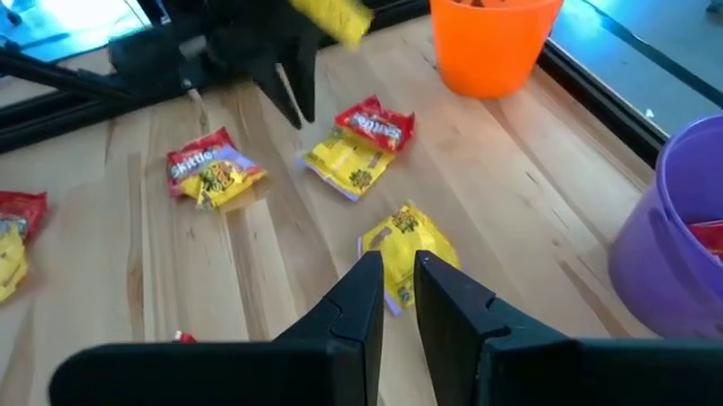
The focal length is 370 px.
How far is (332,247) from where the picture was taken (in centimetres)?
34.4

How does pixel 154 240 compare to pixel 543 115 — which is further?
pixel 543 115

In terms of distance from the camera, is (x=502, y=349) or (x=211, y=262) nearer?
(x=502, y=349)

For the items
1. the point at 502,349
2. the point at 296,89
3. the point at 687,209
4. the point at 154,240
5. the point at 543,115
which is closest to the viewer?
the point at 502,349

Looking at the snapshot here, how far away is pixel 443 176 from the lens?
0.38m

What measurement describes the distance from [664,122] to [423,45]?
1.47m

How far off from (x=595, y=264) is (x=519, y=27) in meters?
0.23

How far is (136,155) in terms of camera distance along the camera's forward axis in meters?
0.44

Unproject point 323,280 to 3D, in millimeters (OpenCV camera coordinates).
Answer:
(-40, 69, 327)

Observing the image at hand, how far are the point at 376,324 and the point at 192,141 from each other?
0.42 meters

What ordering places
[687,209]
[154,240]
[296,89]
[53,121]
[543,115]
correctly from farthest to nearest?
[53,121], [543,115], [154,240], [687,209], [296,89]

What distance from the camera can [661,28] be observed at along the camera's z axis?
1.78 meters

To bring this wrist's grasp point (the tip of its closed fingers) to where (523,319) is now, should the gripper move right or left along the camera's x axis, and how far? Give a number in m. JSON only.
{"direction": "right", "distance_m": 0.017}

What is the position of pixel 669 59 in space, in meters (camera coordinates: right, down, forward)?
(1.366, -0.657, 1.652)

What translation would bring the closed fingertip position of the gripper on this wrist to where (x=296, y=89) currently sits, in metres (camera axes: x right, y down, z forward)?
(-0.063, -0.102, 0.158)

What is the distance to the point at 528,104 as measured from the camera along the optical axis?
0.42 metres

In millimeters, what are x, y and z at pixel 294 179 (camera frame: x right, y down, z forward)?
(-80, -25, 394)

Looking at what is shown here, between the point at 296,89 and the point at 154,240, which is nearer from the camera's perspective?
the point at 296,89

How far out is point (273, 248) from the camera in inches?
13.78

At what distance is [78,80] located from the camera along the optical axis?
43.4 cm

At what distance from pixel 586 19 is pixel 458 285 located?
233.8cm

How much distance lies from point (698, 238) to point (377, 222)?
258 millimetres

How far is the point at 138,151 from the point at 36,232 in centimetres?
13.3

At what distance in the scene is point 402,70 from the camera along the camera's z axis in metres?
0.47

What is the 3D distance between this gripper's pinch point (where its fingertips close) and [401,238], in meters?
0.21

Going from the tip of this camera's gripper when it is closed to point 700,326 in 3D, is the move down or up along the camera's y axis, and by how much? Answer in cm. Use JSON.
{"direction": "down", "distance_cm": 5.9}

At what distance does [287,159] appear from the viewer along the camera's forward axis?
410mm
